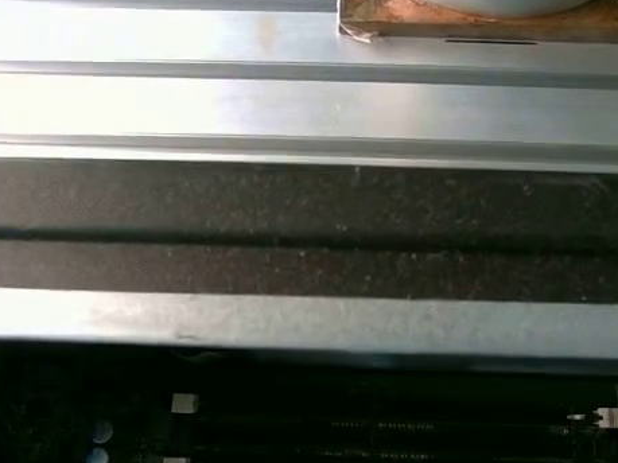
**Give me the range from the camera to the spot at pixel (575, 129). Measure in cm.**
24 centimeters.

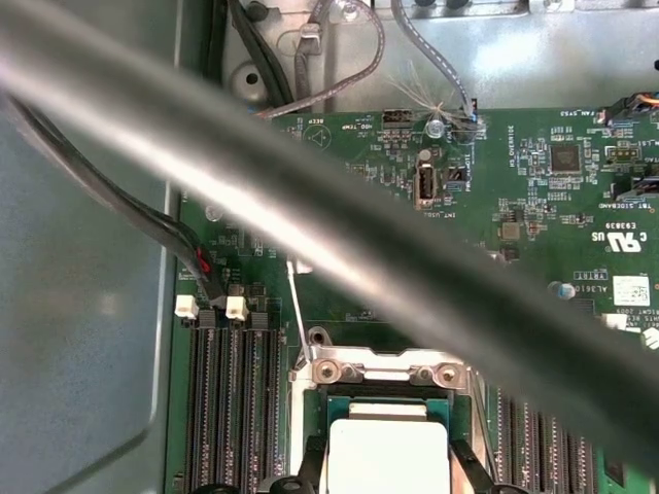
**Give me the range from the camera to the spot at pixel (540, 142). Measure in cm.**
17 centimeters.

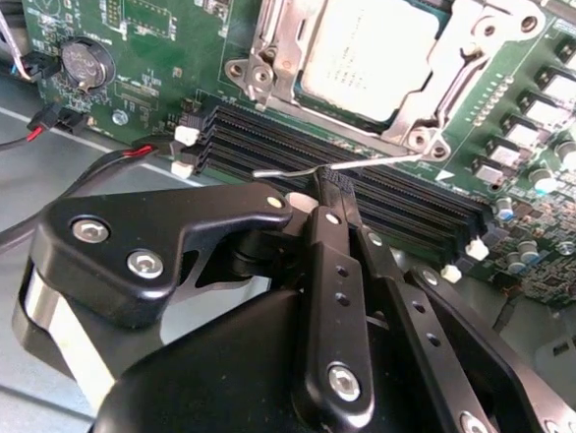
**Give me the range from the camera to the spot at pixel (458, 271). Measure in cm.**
19 centimeters.

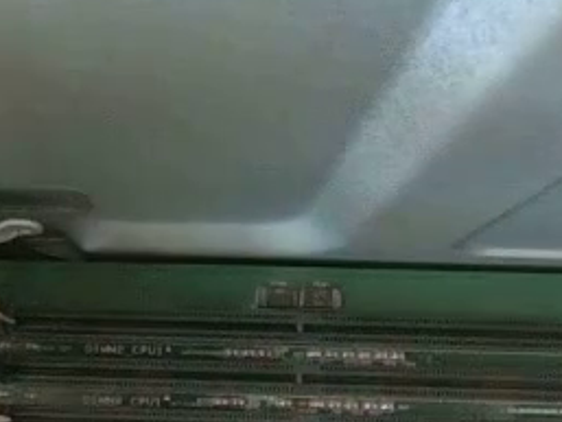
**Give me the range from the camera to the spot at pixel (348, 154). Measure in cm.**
13 centimeters.

